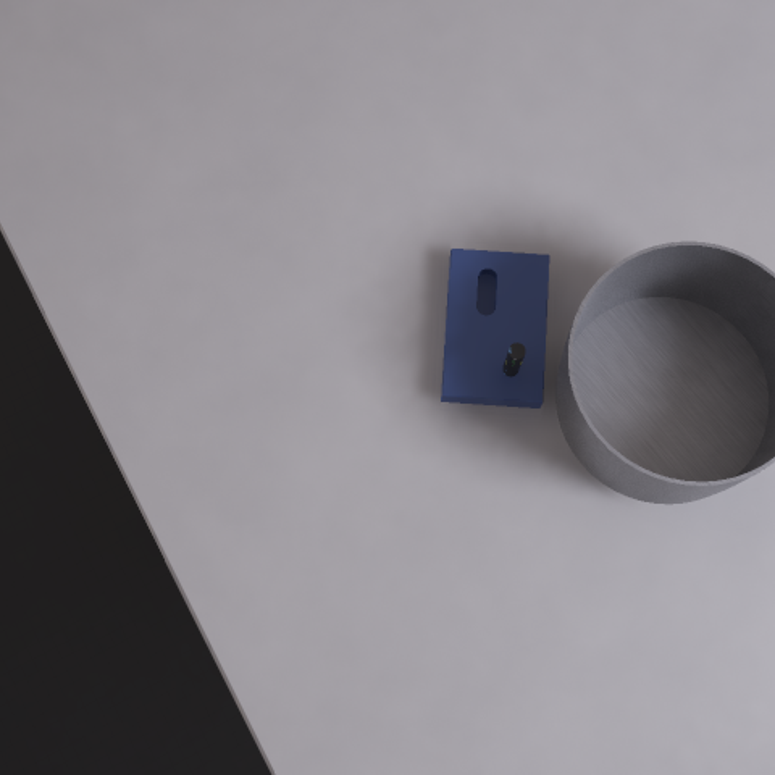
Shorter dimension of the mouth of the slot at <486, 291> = 0.4 in
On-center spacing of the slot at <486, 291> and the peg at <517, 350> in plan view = 1.8 in
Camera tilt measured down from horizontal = 76°
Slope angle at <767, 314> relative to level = 88°
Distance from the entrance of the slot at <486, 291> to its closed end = 0.4 in
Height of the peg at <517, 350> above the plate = 1.5 in
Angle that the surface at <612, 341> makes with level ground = 0°
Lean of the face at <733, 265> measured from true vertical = 1°
